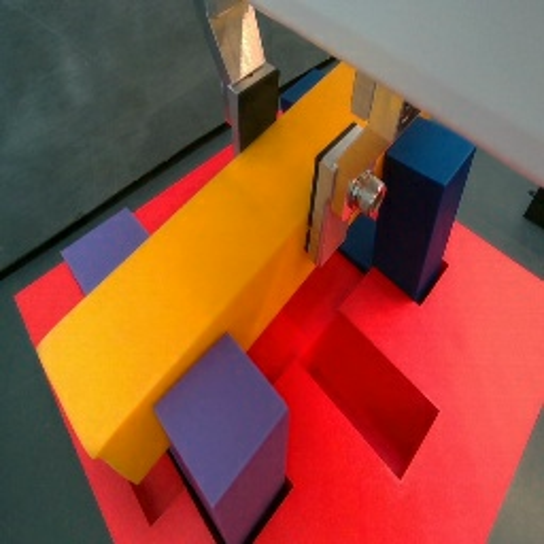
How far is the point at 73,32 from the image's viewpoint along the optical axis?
0.295m

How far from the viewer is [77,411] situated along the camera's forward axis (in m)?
0.093

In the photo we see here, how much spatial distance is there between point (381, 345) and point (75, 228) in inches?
10.85

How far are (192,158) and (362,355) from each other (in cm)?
24.7

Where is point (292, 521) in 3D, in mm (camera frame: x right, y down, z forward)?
(11, 75, 133)

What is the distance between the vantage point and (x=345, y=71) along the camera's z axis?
16.0 cm

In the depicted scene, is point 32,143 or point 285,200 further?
point 32,143

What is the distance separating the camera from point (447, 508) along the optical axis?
13.5 cm

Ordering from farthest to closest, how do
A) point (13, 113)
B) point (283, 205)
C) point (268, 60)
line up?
point (268, 60)
point (13, 113)
point (283, 205)

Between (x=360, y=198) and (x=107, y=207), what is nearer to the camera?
(x=360, y=198)

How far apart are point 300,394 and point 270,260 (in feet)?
0.216

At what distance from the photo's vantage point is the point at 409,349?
0.562 ft

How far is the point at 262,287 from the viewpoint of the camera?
121 millimetres

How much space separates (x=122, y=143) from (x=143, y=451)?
26.7 centimetres

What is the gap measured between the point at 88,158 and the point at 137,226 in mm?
203

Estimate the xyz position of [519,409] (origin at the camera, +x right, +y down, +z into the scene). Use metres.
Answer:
(0.119, 0.047, 0.154)

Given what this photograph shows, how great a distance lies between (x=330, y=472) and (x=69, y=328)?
0.362 ft

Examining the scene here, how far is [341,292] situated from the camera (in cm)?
20.3

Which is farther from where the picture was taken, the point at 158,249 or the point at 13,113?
the point at 13,113

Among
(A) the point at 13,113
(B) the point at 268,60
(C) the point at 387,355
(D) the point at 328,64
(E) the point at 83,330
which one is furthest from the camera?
(D) the point at 328,64

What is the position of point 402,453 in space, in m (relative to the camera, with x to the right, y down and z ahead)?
(0.078, 0.076, 0.187)

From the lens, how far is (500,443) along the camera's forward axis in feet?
0.483

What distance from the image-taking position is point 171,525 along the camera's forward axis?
133mm
